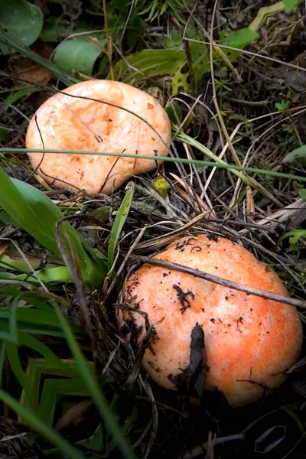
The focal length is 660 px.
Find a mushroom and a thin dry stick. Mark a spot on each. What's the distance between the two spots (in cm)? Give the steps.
Mushroom: at (213, 321), depth ≈ 25.5 cm
Thin dry stick: at (125, 262), depth ≈ 27.7 cm
Offset across the image ≈ 4.1 cm
Depth offset = 27.7 - 25.5 = 2.2 cm
Straight-line distance = √(offset across the image² + depth offset²) = √(4.1² + 2.2²) = 4.7 cm
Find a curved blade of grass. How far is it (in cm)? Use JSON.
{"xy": [118, 226], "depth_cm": 27.7}
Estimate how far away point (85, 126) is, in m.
0.326
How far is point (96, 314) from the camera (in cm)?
26.6
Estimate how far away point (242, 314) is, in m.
0.256
